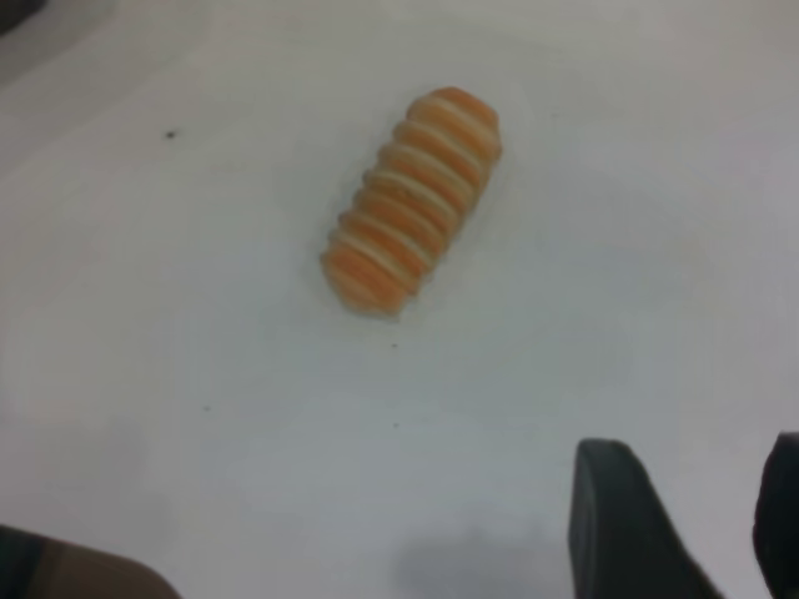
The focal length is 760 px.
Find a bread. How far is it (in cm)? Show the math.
Location: (412, 201)
Edge pixels: (346, 304), (478, 99)
Span in the image = √((478 − 346)² + (304 − 99)²) = 244 px
True span ≈ 14.3 cm
Distance = focal length × true span / span in the image = 760 × 14.3 / 244 = 44.5 cm
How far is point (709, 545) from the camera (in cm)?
41.3
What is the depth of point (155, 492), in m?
0.410
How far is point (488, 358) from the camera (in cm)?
43.7
